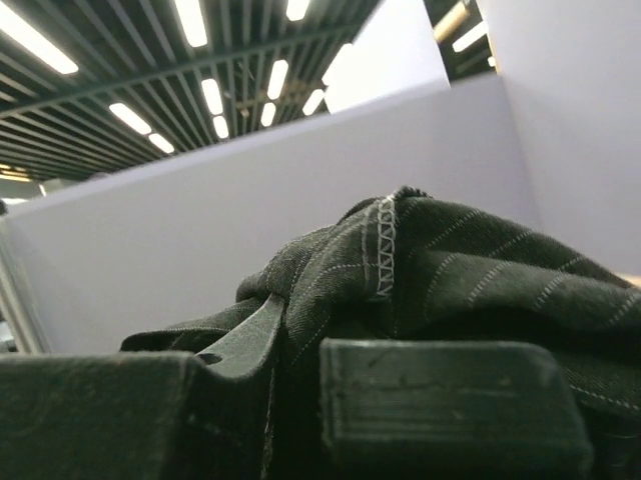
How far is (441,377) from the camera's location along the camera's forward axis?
0.032 metres

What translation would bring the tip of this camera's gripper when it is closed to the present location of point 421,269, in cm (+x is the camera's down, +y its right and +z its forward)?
(-0.9, 2.6, -5.3)

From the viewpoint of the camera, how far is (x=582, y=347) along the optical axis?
0.075 meters

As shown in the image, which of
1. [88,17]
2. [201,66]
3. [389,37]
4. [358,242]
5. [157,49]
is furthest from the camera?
[201,66]

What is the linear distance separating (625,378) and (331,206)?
0.714 metres

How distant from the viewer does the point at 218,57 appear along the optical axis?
3.243m

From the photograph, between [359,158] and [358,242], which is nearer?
[358,242]

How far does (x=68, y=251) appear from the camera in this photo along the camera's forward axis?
73.1cm

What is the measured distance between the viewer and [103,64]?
285.0 centimetres

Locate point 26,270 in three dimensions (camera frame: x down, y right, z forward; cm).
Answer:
(6.2, -56.2, 72.6)

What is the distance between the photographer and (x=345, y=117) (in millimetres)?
766

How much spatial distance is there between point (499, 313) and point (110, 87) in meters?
3.737

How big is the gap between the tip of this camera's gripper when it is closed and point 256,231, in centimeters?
63.0

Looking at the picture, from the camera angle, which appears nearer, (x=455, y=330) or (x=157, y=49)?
(x=455, y=330)

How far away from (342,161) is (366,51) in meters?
0.749

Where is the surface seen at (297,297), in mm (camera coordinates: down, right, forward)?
(16, -8, 102)

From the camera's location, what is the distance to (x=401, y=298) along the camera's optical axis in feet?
0.317

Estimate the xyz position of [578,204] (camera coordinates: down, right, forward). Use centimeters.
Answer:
(-5.9, 45.3, 70.6)

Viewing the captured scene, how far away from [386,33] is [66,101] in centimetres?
296.7

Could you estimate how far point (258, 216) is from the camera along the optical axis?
76.3 centimetres

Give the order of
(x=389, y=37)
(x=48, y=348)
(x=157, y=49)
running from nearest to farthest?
(x=48, y=348) → (x=389, y=37) → (x=157, y=49)

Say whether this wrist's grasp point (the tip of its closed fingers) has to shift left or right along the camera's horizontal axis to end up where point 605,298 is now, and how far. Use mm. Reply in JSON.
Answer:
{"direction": "right", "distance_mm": 56}

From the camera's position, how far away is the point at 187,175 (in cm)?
74.4

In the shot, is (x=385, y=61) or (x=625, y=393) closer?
(x=625, y=393)

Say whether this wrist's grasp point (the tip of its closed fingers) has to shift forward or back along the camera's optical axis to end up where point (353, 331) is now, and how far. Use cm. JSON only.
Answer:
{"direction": "back", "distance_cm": 5.9}

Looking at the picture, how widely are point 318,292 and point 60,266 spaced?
0.810m

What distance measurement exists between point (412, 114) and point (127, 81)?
3130 millimetres
